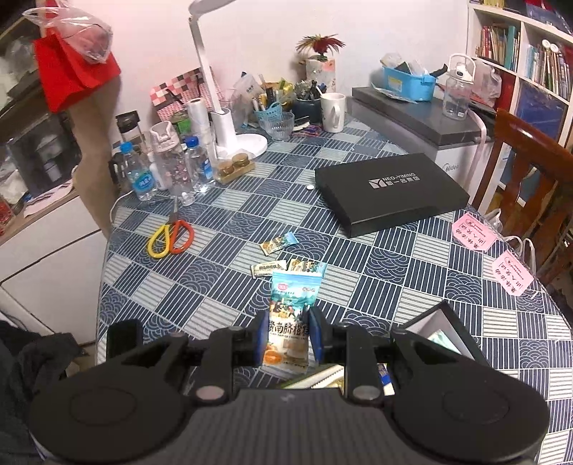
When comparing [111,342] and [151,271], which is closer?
[111,342]

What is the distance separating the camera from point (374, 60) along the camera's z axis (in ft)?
3.23

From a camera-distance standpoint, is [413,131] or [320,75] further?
[320,75]

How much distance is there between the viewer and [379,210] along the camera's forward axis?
0.49m

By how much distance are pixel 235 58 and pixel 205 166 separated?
0.55 metres

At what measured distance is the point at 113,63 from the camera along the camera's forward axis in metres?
0.61

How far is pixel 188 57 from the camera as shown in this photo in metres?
0.77

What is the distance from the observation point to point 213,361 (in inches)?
2.85

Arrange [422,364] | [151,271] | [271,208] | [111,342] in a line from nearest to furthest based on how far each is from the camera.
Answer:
[422,364] < [111,342] < [151,271] < [271,208]

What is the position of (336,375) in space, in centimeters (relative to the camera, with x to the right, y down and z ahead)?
(5.2, 14.6, 24.3)

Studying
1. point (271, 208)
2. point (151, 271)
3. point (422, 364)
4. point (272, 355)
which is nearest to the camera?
point (422, 364)

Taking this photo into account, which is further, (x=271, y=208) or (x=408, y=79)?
(x=408, y=79)

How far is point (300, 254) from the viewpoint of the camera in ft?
1.57

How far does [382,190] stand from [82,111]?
92.7cm

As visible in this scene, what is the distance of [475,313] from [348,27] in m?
1.12

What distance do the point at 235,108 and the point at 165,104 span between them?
0.24 metres

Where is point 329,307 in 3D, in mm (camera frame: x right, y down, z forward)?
(67, 115, 398)

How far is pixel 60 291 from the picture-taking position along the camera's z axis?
740mm

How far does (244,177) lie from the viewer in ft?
2.22

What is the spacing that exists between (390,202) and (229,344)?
1.597 ft

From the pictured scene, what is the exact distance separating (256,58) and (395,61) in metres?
0.55

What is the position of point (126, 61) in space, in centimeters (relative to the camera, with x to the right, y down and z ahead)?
(-56.9, -62.6, 68.3)

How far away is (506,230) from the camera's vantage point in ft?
2.06
